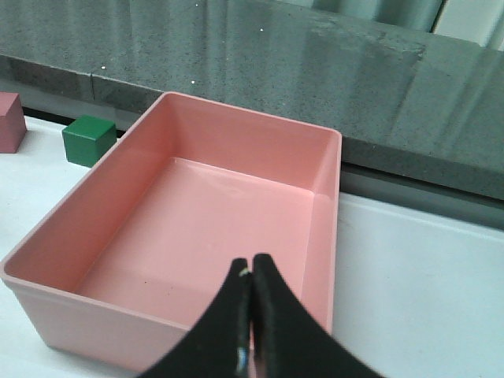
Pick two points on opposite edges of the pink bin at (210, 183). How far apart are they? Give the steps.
True size ≈ 24.8 cm
Opposite edges: (37, 225), (335, 241)
Size in pixels = √((335 − 37)² + (241 − 225)²) = 298 px
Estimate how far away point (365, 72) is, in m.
0.700
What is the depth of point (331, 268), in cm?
32.5
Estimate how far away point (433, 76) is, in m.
0.734
